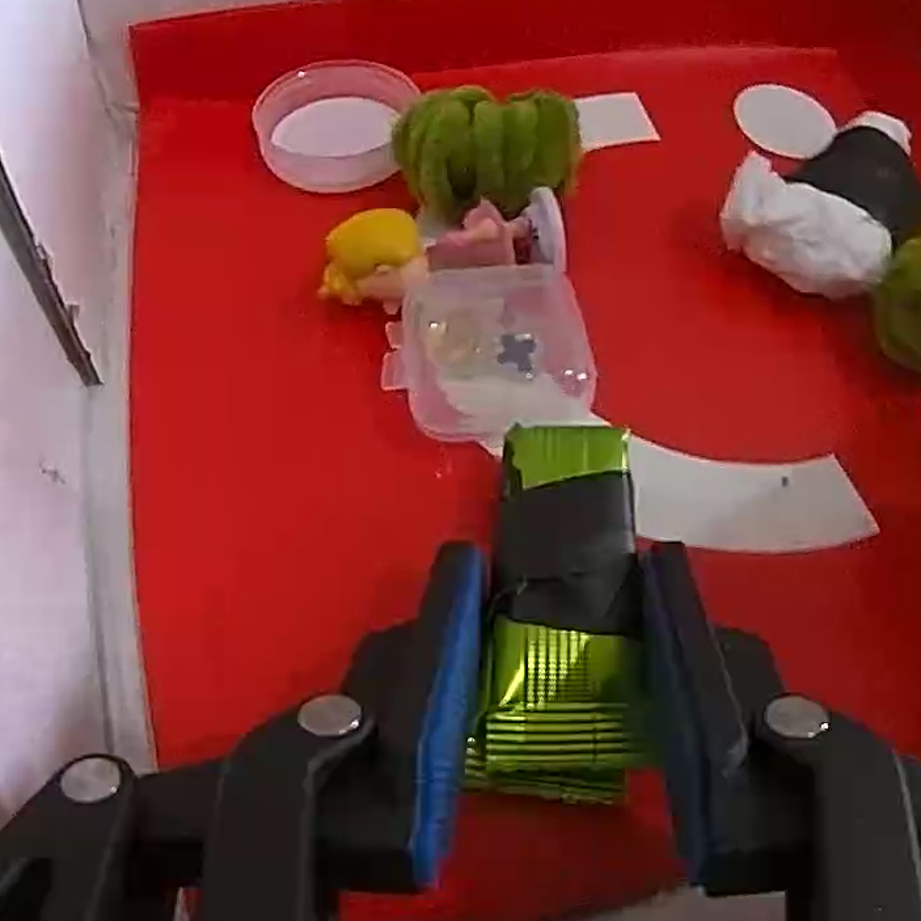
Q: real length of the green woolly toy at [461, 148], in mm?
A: 39 mm
